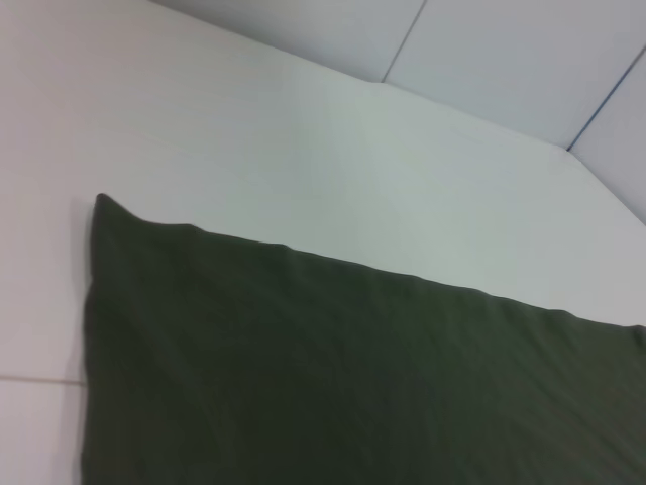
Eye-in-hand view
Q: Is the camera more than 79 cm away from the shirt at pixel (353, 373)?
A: No.
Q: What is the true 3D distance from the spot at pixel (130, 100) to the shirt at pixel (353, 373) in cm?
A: Roughly 30.3 cm.
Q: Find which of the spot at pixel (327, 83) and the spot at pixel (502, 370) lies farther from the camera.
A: It would be the spot at pixel (327, 83).
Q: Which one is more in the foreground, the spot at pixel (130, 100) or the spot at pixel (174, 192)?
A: The spot at pixel (174, 192) is the nearer one.
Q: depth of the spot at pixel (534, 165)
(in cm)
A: It's roughly 87.5 cm from the lens.
